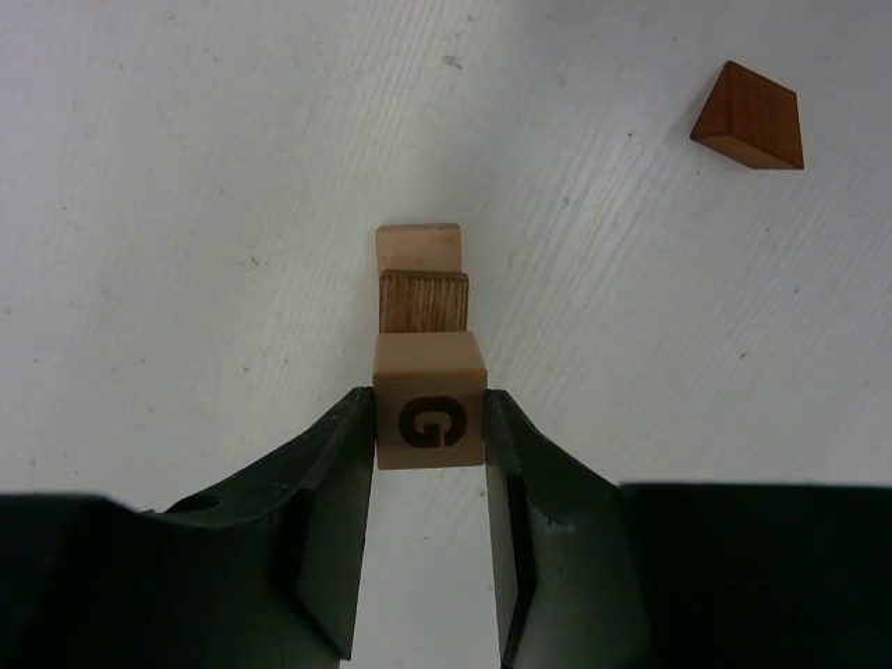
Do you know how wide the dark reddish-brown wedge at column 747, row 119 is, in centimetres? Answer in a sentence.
Side to side, the width of the dark reddish-brown wedge at column 747, row 119 is about 3.6 centimetres.
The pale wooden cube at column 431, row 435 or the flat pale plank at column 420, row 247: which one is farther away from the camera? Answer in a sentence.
Between the pale wooden cube at column 431, row 435 and the flat pale plank at column 420, row 247, the greater distance from the camera belongs to the flat pale plank.
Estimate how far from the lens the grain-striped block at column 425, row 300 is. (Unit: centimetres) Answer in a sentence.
Measured from the camera, the grain-striped block at column 425, row 300 is 17.6 centimetres away.
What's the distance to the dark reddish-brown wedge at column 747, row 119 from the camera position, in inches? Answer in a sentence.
Along the camera's viewing axis, the dark reddish-brown wedge at column 747, row 119 is 7.3 inches out.
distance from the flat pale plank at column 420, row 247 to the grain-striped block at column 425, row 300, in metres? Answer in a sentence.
The distance from the flat pale plank at column 420, row 247 to the grain-striped block at column 425, row 300 is 0.019 metres.
